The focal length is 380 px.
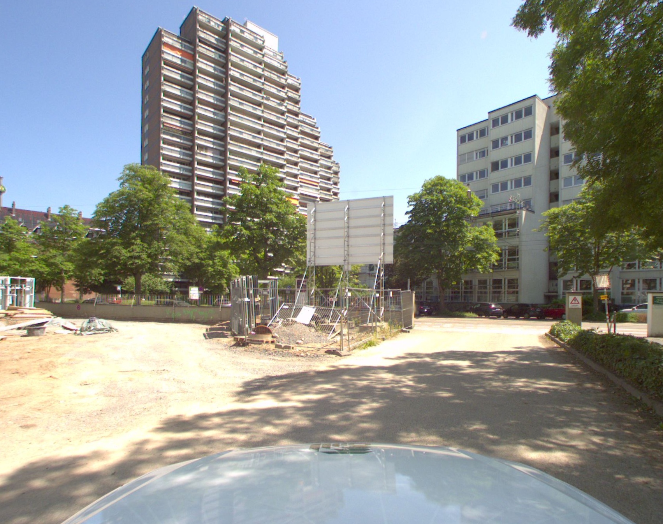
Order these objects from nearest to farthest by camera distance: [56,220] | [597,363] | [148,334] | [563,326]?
[597,363]
[563,326]
[148,334]
[56,220]

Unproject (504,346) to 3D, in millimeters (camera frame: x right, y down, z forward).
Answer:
(5751, 2786, 12265)

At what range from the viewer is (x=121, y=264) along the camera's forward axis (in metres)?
32.3

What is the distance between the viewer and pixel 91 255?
30.4 meters

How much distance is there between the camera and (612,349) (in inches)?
285

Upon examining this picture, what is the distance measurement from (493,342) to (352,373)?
7.74 meters

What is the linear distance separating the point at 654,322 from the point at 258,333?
53.0 ft

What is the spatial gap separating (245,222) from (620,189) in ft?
76.9

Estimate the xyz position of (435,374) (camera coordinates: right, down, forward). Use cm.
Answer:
(222, 237, 780)

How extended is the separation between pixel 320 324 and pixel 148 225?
74.0 ft

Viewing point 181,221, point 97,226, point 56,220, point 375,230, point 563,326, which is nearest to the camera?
point 563,326

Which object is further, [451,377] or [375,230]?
[375,230]

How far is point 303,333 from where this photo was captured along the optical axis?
14518 millimetres

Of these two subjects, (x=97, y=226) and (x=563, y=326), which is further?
(x=97, y=226)

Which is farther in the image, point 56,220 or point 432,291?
point 432,291

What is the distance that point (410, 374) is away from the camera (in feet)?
25.9

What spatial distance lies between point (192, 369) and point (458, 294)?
43611 millimetres

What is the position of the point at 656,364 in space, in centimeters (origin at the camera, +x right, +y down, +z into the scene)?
(458, 142, 515)

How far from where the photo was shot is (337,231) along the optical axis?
831 inches

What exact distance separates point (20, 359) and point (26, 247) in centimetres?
3328

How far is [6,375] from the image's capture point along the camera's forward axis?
748cm

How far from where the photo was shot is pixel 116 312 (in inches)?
1099

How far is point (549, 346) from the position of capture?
1213cm
